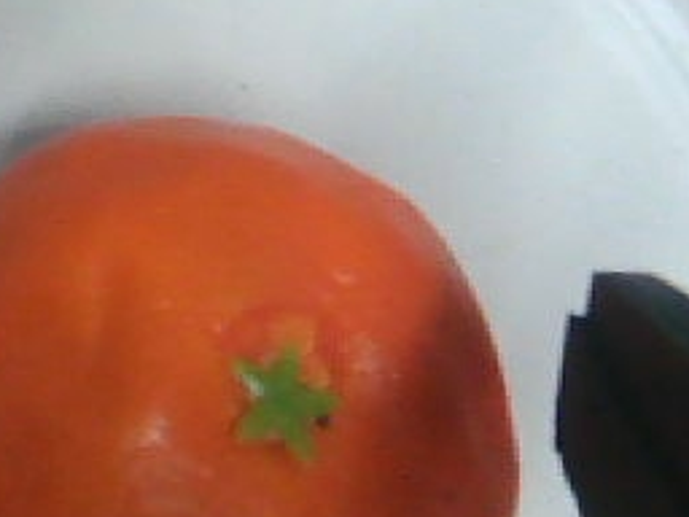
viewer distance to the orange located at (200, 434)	12.4 cm.
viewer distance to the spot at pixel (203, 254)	12.9 cm.
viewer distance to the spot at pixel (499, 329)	20.1 cm.
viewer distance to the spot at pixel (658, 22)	20.9 cm.
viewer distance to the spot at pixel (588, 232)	20.7 cm.
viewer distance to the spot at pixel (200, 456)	12.3 cm.
